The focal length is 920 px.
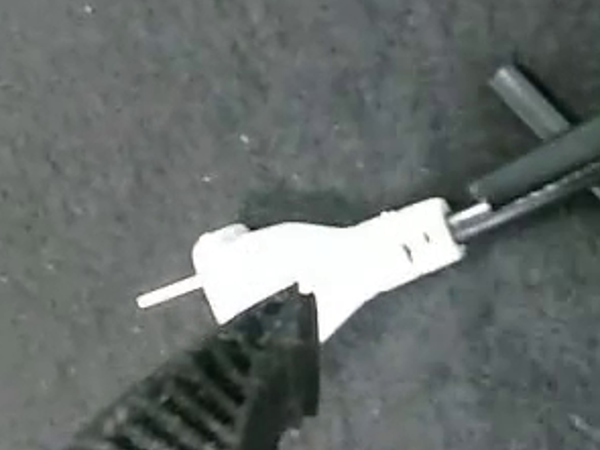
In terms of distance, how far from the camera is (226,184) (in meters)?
0.15

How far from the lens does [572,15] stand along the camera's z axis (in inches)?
4.74

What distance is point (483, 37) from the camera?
0.417ft

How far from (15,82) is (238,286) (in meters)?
0.06

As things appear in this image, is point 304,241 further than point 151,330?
No

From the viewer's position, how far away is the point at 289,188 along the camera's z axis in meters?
0.15

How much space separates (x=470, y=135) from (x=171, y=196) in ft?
0.18

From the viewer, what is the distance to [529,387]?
137 millimetres

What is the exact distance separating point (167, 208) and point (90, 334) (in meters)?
0.03

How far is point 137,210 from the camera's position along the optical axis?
165 mm

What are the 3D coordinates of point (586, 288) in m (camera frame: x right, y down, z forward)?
(0.041, 0.009, 0.129)

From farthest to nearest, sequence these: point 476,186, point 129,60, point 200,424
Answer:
point 129,60 → point 476,186 → point 200,424

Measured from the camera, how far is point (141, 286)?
0.17 metres

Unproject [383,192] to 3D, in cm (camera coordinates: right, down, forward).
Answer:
(1.3, -0.5, 14.1)

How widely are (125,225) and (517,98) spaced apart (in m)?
0.07

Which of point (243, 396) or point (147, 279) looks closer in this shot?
point (243, 396)

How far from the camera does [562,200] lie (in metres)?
0.13
